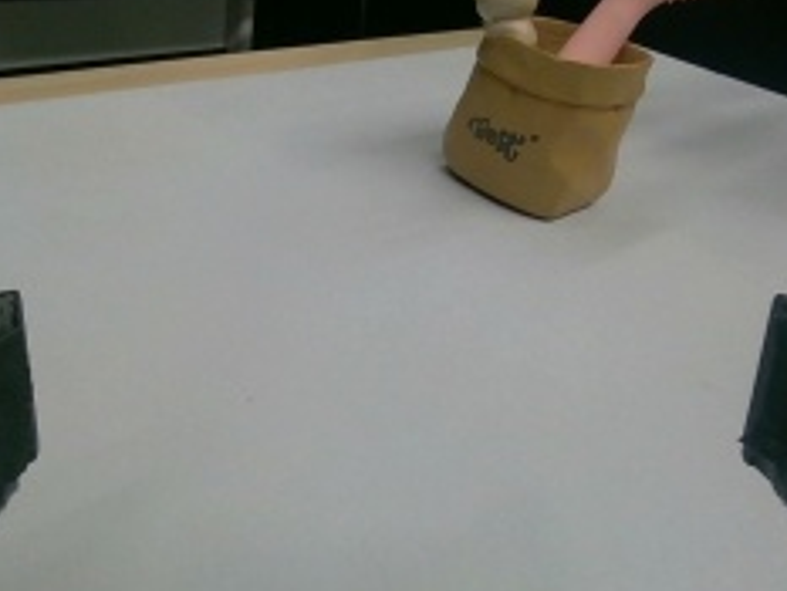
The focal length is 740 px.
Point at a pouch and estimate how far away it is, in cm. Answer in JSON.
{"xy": [545, 119], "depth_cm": 32.9}
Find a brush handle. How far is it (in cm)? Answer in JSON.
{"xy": [602, 25], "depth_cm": 34.5}
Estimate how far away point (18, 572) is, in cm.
16.6
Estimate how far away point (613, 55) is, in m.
0.35
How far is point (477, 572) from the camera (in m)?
0.18
